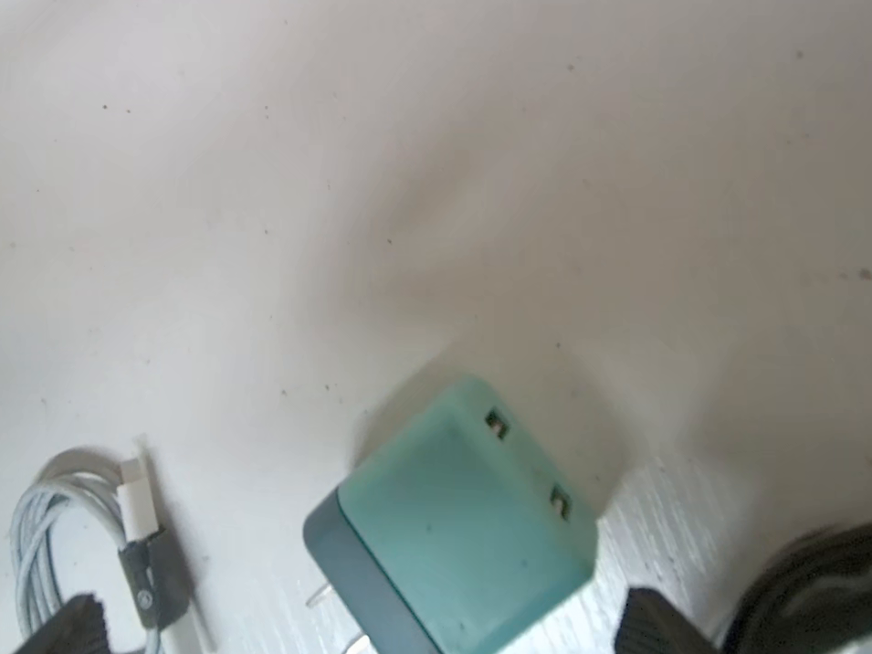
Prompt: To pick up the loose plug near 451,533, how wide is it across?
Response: 5.1 centimetres

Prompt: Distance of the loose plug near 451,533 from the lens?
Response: 11.9 centimetres

